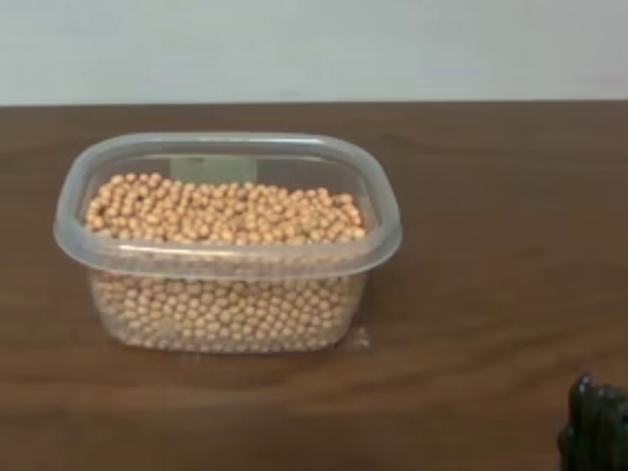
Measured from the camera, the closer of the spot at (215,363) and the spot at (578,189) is the spot at (215,363).
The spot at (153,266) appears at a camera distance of 11.6 in.
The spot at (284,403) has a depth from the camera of 12.9 in.
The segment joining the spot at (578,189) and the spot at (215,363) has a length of 12.0 in.
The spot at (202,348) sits 13.4 in from the camera.
